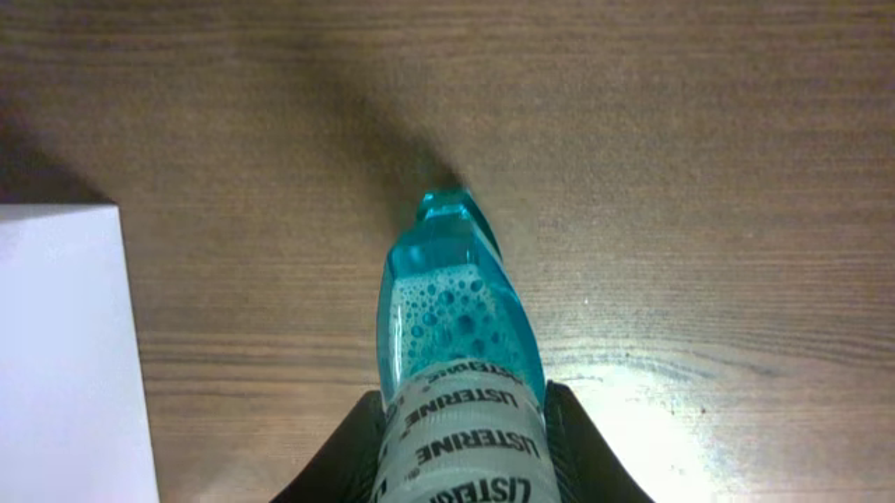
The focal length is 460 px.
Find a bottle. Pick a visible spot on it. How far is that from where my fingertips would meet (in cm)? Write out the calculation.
Where the fingertips would meet: at (442, 417), depth ≈ 9.5 cm
Bottle: at (464, 453), depth ≈ 6.4 cm
Forward = object depth - fingertip depth = 6.4 - 9.5 = -3.1 cm
Right of the fingertips ≈ 0.3 cm
Down from the fingertips ≈ -0.6 cm
Straight-line distance = √(forward² + right² + down²) = √((-3.1)² + 0.3² + (-0.6)²) = 3.2 cm
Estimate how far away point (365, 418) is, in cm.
7.9
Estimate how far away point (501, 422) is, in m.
0.071
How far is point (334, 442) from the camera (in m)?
0.071
